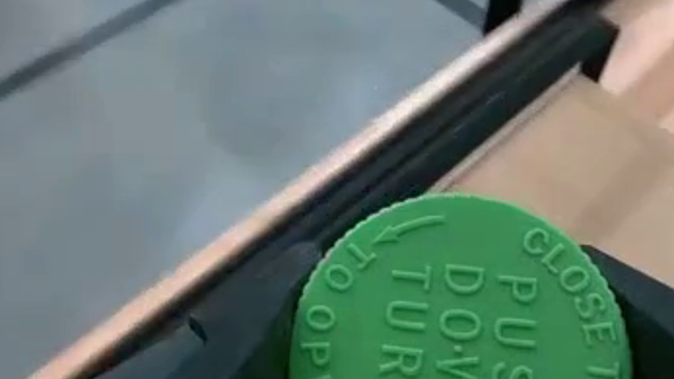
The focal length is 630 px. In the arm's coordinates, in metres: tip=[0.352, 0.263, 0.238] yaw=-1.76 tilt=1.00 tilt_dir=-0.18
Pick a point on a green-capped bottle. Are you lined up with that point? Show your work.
Green-capped bottle: pixel (455, 352)
Spot straight below the gripper: (454, 275)
Offset right in the picture ≈ -0.002 m
Offset up in the picture ≈ -0.023 m
Picture right, in the arm's axes = (cos(yaw), sin(yaw)) = (cos(-1.76), sin(-1.76)) = (-0.188, -0.982)
Picture up, in the arm's axes = (-sin(yaw), cos(yaw)) = (0.982, -0.188)
Move = offset right × picture right + offset up × picture up = -0.002 × (-0.188, -0.982) + (-0.023) × (0.982, -0.188) = (-0.022, 0.006) m
New position = tip + move = (0.352, 0.263) + (-0.022, 0.006) = (0.330, 0.269) m
Length of the move = √((-0.022)² + 0.006²) = 0.023 m
Lined up (within 0.02 m)? 0.023 ≥ 0.02, so no
